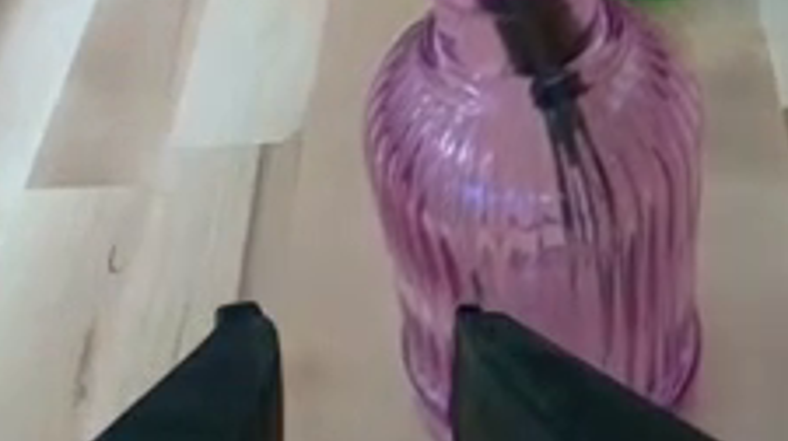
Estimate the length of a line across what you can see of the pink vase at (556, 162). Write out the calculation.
Real span ≈ 5.8 cm
Edge pixels: (371, 190), (700, 141)
Span in the image = sqrt((700 - 371)^2 + (190 - 141)^2) = 333 px
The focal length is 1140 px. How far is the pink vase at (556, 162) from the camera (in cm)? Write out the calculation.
Depth = focal length * real span / span in the image = 1140 * 5.8 / 333 = 19.9 cm
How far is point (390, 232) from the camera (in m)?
0.21
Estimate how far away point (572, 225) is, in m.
0.19
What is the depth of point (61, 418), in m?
0.29
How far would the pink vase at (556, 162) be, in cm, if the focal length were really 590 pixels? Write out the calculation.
Depth = focal length * real span / span in the image = 590 * 5.8 / 333 = 10.3 cm
